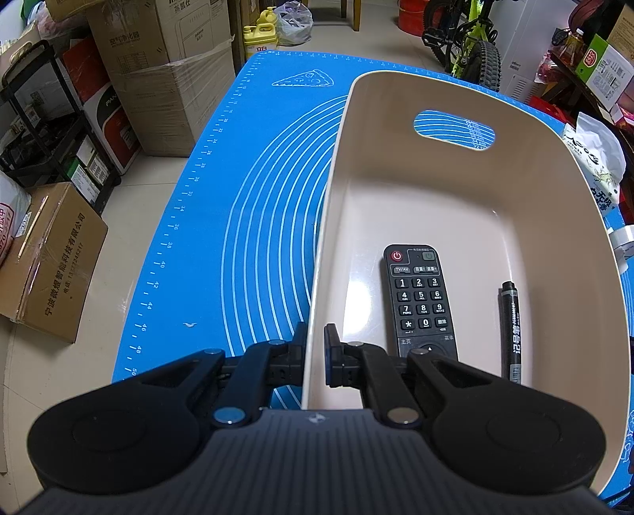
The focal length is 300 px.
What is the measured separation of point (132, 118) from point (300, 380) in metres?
1.01

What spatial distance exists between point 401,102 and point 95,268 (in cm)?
90.2

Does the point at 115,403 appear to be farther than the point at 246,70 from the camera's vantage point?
No

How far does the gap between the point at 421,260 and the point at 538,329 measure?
5.23 inches

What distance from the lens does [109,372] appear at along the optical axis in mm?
582

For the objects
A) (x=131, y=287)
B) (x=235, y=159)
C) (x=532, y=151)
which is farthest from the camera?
(x=131, y=287)

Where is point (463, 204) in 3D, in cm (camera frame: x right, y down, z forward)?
(15.3, -5.8, 28.1)

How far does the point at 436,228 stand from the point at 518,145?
0.12 m

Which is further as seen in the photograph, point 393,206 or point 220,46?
point 220,46

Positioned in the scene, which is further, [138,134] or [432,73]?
[138,134]

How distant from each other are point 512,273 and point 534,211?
0.07 metres

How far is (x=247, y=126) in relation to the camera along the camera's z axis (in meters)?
0.32

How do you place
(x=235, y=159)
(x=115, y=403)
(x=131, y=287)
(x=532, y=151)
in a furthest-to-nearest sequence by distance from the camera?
(x=131, y=287) → (x=235, y=159) → (x=532, y=151) → (x=115, y=403)

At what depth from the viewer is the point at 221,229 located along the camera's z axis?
25.8cm

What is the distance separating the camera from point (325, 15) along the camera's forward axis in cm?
157.5

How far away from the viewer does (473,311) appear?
0.764 feet

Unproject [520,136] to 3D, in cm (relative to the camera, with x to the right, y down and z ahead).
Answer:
(18.5, -11.2, 20.7)

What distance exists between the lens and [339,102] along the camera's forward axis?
1.149ft

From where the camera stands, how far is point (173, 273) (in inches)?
9.34

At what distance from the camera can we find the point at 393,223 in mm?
267

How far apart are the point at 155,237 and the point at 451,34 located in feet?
3.38

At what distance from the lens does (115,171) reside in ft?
2.71

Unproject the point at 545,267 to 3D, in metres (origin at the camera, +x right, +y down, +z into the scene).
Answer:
(0.204, 0.007, 0.209)
